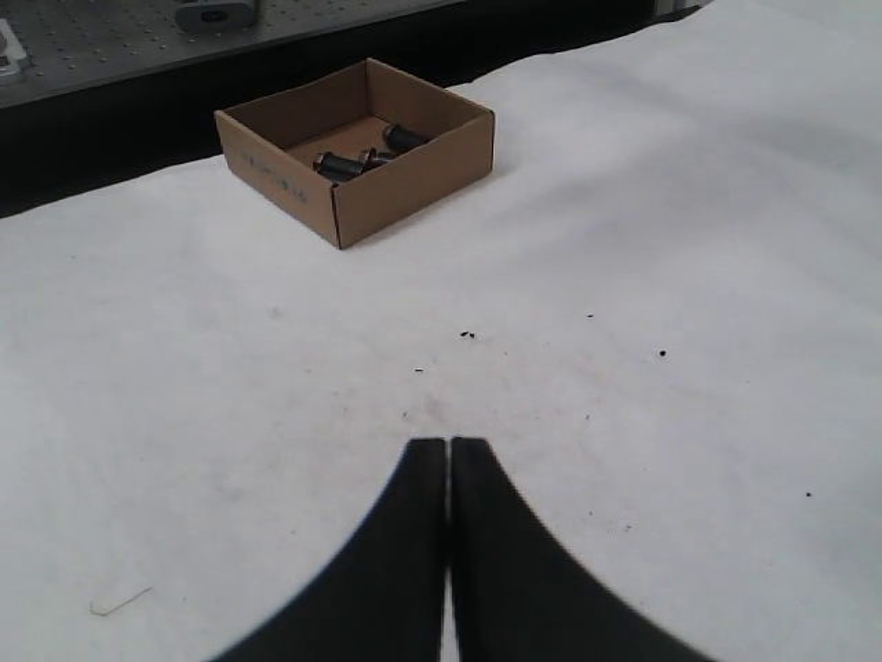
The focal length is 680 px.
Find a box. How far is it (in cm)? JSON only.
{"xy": [338, 123], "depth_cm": 58.3}
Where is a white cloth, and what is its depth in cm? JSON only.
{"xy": [212, 393], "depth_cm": 35.8}
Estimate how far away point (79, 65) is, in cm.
56.0
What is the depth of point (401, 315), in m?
0.40
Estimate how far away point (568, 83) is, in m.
0.64
